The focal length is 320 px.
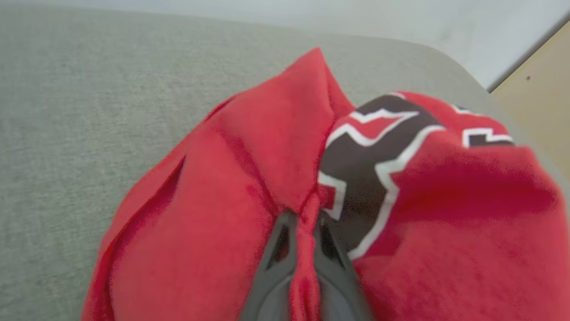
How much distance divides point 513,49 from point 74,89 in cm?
117.8

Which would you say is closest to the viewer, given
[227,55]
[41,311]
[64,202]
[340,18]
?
[41,311]

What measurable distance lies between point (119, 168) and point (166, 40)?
0.406 feet

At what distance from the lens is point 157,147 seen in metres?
0.177

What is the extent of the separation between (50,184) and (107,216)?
0.029 m

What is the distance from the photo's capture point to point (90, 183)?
0.148 metres

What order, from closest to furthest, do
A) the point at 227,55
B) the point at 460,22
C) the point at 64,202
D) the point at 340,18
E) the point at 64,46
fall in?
1. the point at 64,202
2. the point at 64,46
3. the point at 227,55
4. the point at 340,18
5. the point at 460,22

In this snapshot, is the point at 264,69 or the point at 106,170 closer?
the point at 106,170

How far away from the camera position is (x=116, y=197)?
148mm

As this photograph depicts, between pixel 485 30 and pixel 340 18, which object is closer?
pixel 340 18

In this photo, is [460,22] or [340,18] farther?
[460,22]

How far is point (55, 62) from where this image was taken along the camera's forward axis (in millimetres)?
192

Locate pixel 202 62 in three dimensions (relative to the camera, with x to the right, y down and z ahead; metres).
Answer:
(-0.061, -0.072, 0.243)

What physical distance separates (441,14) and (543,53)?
0.615 meters

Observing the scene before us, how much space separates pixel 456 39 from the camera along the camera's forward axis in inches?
31.10

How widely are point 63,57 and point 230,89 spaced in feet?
0.334

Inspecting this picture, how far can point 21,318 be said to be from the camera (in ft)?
0.348

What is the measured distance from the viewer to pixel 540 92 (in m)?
1.034

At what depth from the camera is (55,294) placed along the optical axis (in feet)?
0.375

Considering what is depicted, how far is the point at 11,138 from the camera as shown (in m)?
0.151

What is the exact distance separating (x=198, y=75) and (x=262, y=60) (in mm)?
58

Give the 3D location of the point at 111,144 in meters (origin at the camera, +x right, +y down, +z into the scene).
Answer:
(-0.089, -0.008, 0.168)

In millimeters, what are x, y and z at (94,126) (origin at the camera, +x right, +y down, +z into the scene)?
(-100, -18, 173)
